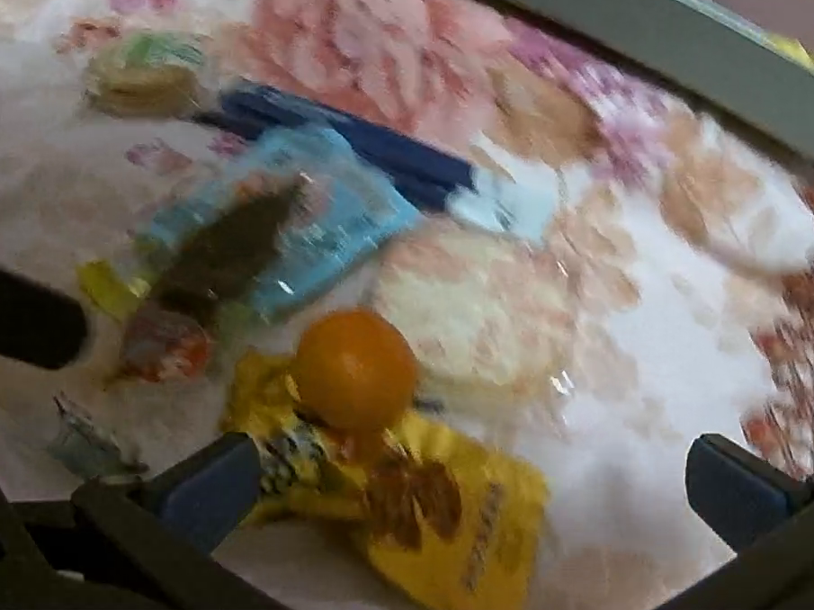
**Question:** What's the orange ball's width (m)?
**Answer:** Just about 0.035 m.

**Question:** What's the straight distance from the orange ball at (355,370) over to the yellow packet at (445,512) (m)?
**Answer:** It's about 0.047 m.

